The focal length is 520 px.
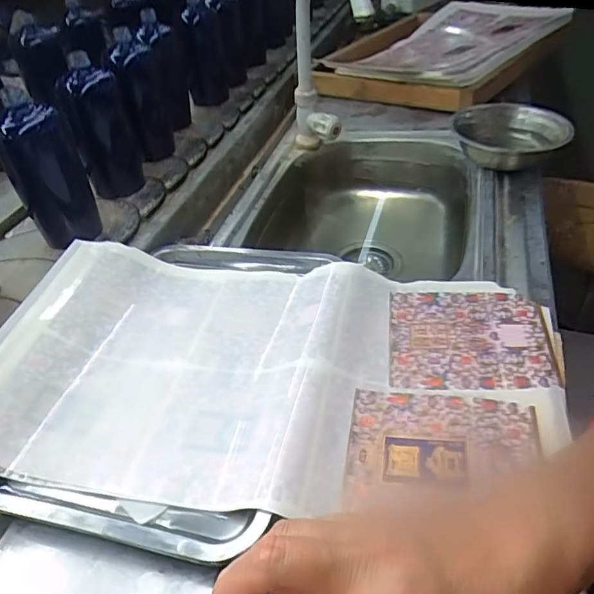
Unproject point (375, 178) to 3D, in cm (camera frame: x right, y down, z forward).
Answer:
(14.7, -22.4, 97.7)

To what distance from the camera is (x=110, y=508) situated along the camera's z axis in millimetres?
403

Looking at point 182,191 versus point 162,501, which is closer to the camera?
point 162,501

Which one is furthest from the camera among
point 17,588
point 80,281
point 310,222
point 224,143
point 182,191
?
point 310,222

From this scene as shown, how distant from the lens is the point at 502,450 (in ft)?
1.296

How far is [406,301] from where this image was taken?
54.4 centimetres

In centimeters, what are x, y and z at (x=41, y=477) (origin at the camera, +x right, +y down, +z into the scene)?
(-21.1, 14.9, 42.7)

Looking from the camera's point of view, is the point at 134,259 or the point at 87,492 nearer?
the point at 87,492

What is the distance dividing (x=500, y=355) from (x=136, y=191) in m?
0.575

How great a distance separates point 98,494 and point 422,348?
1.002 feet

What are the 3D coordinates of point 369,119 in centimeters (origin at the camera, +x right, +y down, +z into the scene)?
(14.0, -34.1, 99.4)

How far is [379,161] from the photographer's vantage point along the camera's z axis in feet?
3.096

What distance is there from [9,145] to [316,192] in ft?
1.677

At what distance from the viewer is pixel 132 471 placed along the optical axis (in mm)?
425

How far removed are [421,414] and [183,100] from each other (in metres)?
0.760

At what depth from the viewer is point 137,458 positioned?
43.5cm

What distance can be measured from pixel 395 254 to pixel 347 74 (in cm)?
54.5

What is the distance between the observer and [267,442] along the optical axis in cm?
41.3

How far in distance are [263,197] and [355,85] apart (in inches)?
18.16

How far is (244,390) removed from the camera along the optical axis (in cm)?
47.7

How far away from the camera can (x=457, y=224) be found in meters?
0.826

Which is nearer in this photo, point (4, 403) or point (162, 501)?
point (162, 501)

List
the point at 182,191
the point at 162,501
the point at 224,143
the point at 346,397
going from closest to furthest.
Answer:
1. the point at 162,501
2. the point at 346,397
3. the point at 182,191
4. the point at 224,143
